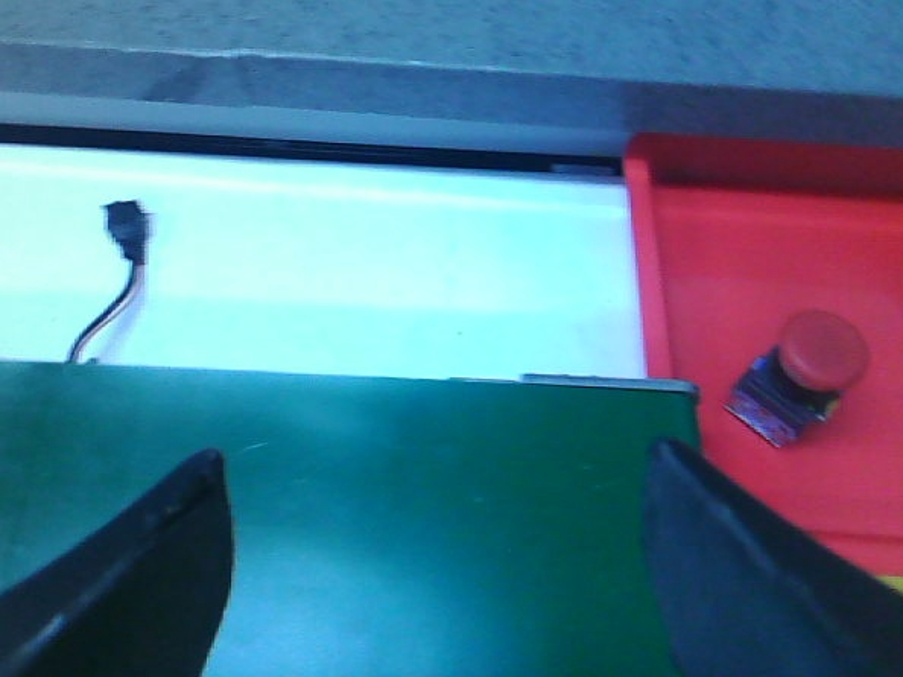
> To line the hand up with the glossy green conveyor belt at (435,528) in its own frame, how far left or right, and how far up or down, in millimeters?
left: 3 millimeters / down: 122 millimeters
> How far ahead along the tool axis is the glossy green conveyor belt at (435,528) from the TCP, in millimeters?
about 152 millimeters
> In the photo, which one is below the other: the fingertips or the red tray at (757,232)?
the fingertips
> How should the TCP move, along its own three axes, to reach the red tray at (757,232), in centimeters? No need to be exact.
right: 19 centimeters / down: 5 centimeters / forward: 34 centimeters
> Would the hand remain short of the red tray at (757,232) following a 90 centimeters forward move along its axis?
no
